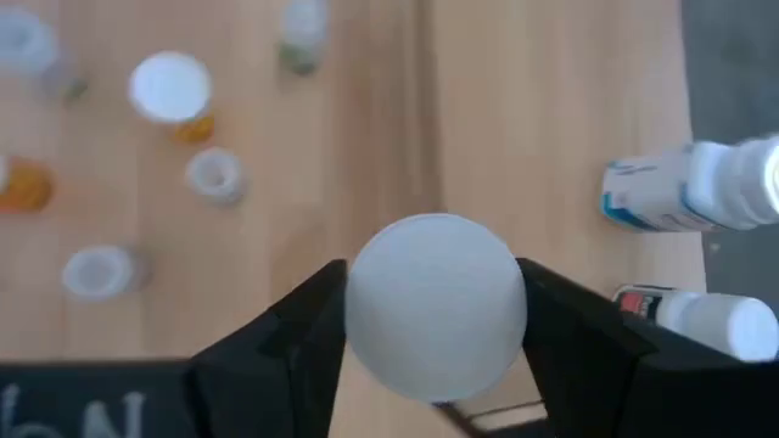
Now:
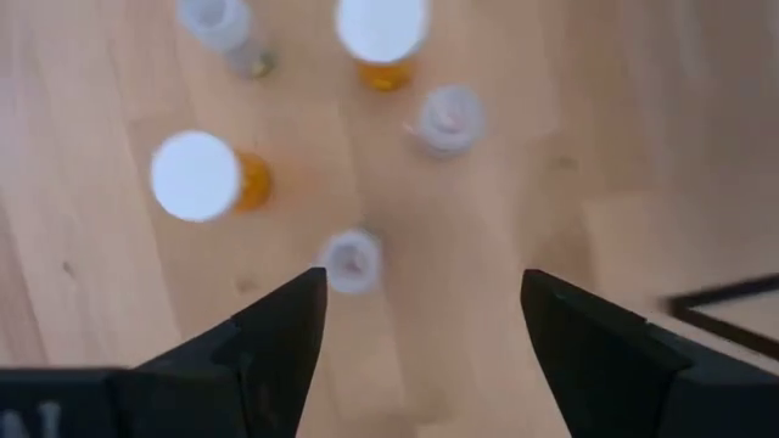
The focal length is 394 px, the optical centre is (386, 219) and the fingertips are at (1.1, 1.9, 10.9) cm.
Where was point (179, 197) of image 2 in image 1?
out of view
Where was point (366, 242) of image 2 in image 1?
[115, 256]
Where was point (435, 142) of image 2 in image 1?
[197, 188]
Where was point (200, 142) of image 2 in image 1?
out of view
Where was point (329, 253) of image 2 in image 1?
[74, 260]
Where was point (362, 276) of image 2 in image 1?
[105, 283]
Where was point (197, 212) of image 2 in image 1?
out of view
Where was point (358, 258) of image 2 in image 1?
[103, 268]
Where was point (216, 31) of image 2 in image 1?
[20, 53]
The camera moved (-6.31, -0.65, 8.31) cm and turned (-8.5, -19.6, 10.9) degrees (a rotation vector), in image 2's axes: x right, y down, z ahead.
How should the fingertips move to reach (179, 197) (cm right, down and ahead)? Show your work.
Same point in image 1: out of view, so can't triangulate
Depth ≈ 19.2 cm
Right of the camera = (x - centre x) × depth / focal length = (179 - 386) × 19.2 / 394 = -10.1 cm
Down from the camera = (y - centre y) × depth / focal length = (197 - 219) × 19.2 / 394 = -1.1 cm
From the fingertips = (right, down, depth) - fingertips = (-10.1, -1.1, 19.2) - (1.1, 1.9, 10.9) = (-11.2, -3.0, 8.3) cm
Between the fingers? no
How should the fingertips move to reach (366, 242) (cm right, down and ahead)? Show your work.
Same point in image 1: (115, 256)
Lens distortion: small
Without the rotation = (115, 256) rotated by (8.5, 19.6, -10.9) degrees = (287, 227)
Parallax in x = 287 - 366 = -79 px
Pixels from centre = 287 - 386 = -99 px
Depth = (focal length × move right - pixels from centre × move ahead) / parallax = (394 × (-6.31) - (-99) × 8.31) / (-79) = (-2486.14 - (-822.69)) / (-79) = -1663.45 / (-79) = 21.1 cm
Right of the camera = (x - centre x) × depth / focal length = (366 - 386) × 21.1 / 394 = -1.1 cm
Down from the camera = (y - centre y) × depth / focal length = (242 - 219) × 21.1 / 394 = 1.2 cm
From the fingertips = (right, down, depth) - fingertips = (-1.1, 1.2, 21.1) - (1.1, 1.9, 10.9) = (-2.2, -0.7, 10.2) cm
Between the fingers? no
